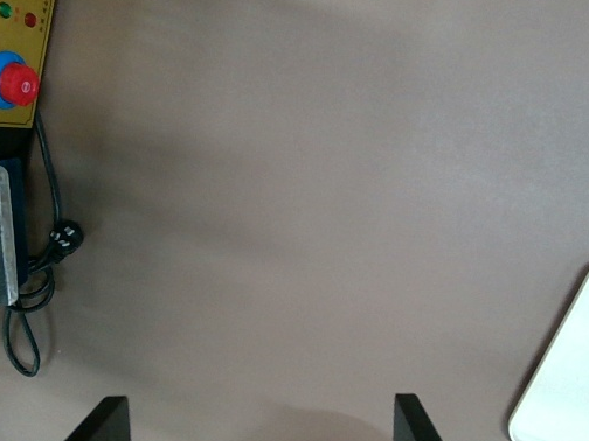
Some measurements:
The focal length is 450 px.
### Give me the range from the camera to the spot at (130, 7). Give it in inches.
19.9 in

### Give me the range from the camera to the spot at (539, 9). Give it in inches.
18.2 in

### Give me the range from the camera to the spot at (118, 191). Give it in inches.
21.2 in

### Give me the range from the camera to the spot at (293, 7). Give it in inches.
19.3 in

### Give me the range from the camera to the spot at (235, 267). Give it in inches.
21.2 in

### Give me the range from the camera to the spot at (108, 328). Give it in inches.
22.5 in

